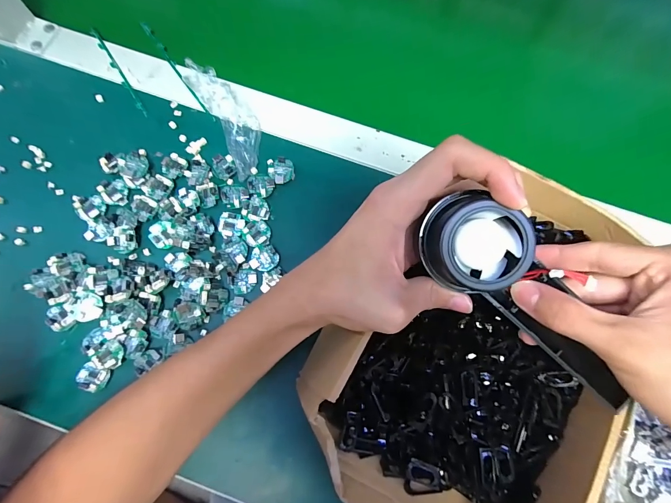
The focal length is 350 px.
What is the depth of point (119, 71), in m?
0.350
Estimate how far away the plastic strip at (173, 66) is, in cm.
35.2
